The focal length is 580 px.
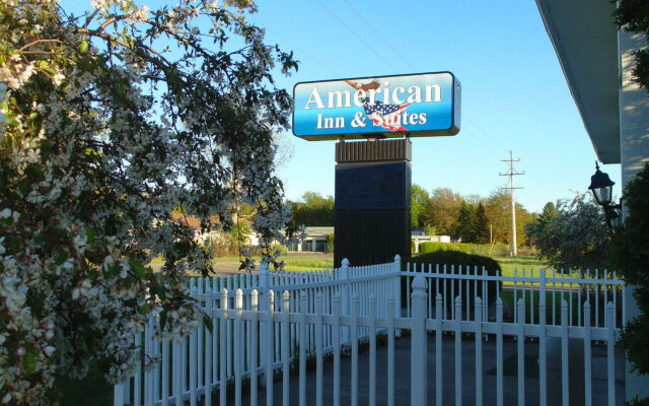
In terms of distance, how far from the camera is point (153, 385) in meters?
5.40

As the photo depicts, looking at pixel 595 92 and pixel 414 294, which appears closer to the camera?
pixel 414 294

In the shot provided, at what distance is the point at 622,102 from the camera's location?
16.1ft

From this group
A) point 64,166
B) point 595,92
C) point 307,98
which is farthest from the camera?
point 307,98

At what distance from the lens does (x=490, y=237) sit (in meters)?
65.6

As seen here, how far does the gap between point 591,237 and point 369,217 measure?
17.3ft

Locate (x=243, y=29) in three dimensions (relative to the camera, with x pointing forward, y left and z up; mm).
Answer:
(5070, 706, 1514)

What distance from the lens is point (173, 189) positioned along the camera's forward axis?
4.05 meters

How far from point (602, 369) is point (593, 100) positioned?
583 cm

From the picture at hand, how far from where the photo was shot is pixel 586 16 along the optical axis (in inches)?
287

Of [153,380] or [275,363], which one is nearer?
[153,380]

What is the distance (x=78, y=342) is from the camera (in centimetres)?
293

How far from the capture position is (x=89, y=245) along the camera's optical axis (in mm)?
2355

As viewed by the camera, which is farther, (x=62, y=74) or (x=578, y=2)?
(x=578, y=2)

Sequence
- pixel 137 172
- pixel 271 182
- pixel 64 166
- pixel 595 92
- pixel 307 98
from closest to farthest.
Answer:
1. pixel 64 166
2. pixel 137 172
3. pixel 271 182
4. pixel 595 92
5. pixel 307 98

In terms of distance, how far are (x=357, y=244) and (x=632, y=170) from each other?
33.3 feet

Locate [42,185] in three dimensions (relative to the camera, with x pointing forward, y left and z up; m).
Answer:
(2.76, 1.34, 0.08)

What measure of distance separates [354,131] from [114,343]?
12.0 meters

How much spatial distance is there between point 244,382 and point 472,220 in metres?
63.6

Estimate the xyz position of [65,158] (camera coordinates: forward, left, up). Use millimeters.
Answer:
(3152, 1410, 240)

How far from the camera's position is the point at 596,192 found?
764cm

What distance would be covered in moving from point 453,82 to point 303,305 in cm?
1052

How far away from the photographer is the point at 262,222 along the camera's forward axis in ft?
15.8
